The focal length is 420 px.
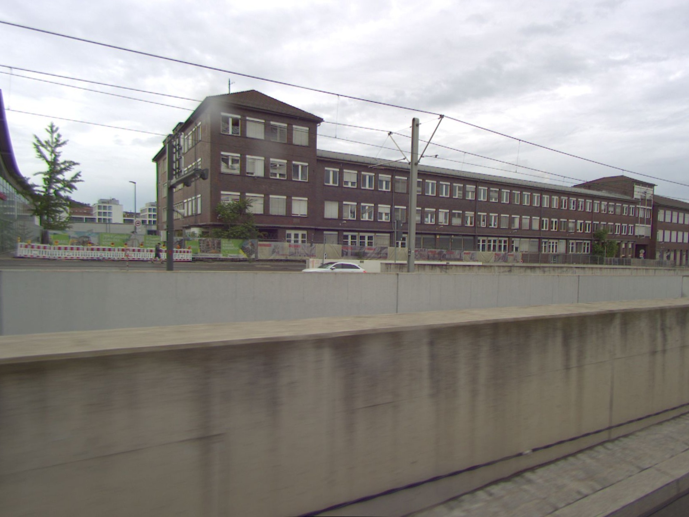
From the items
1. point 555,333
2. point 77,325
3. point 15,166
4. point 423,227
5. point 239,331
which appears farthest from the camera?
point 423,227

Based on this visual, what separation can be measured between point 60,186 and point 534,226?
6799 cm

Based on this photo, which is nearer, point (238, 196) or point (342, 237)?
point (238, 196)

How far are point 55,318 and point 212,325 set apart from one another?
11.2 feet

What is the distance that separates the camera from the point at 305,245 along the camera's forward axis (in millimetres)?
45413

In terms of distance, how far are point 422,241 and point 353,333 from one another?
4762 cm

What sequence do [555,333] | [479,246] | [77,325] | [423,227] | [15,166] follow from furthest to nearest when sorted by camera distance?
[479,246] → [423,227] → [15,166] → [77,325] → [555,333]

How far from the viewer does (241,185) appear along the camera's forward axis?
146ft

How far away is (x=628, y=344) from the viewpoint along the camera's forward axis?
3427mm

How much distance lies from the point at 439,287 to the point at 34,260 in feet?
103

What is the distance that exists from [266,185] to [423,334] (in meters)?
34.6

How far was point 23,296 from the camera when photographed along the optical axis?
8861mm

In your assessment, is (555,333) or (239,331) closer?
(555,333)

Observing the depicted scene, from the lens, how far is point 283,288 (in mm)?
11974

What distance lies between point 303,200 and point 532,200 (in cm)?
4377

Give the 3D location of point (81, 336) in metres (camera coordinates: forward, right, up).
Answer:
(9.45, -5.91, -1.69)

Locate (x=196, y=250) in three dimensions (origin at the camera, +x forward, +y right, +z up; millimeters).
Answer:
(39473, -13817, 684)

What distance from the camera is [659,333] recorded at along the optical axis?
3.72 meters

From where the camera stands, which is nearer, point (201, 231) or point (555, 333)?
point (555, 333)

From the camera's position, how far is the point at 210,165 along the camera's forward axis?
140ft

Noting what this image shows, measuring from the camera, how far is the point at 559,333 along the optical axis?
2.91 m

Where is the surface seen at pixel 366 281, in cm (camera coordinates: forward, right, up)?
(1344, 70, -69)

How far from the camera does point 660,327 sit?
12.2ft
